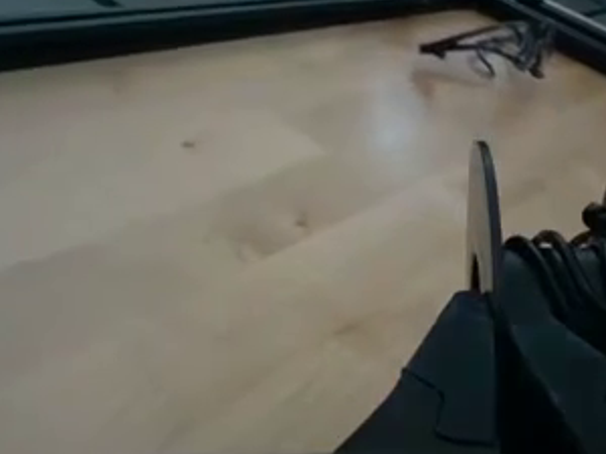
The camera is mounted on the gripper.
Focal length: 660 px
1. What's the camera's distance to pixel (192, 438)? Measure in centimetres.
Maybe 20 centimetres.
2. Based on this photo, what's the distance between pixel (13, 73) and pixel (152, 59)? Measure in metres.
Straight line: 0.07 metres.
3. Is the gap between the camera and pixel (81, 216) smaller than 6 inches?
nope
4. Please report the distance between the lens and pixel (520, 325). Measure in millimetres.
About 86 millimetres.
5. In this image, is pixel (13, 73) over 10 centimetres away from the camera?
yep
